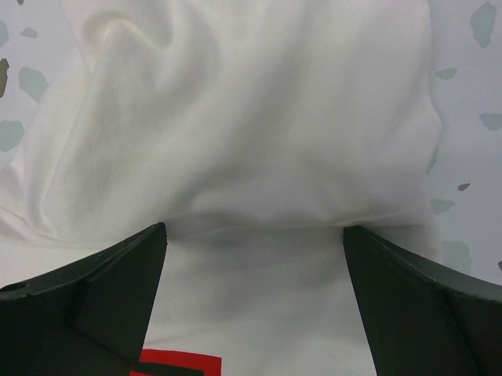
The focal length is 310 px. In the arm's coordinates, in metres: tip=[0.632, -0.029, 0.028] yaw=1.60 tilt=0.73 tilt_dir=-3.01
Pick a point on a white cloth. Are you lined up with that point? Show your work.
White cloth: pixel (253, 125)
Where the gripper would land, going straight down: (255, 228)
Gap right in the image ≈ 0.000 m
Gap up in the image ≈ 0.050 m
Image right, in the arm's axes = (cos(yaw), sin(yaw)) = (cos(1.60), sin(1.60)) = (-0.029, 1.000)
Image up, in the arm's axes = (-sin(yaw), cos(yaw)) = (-1.000, -0.029)
Move = gap right × image right + gap up × image up = 0.000 × (-0.029, 1.000) + 0.050 × (-1.000, -0.029) = (-0.050, -0.001) m
Goal = tip + move = (0.632, -0.029) + (-0.050, -0.001) = (0.582, -0.030) m
Length of the move = √((-0.050)² + (-0.001)²) = 0.050 m
Lined up (within 0.02 m)? 0.050 ≥ 0.02, so no
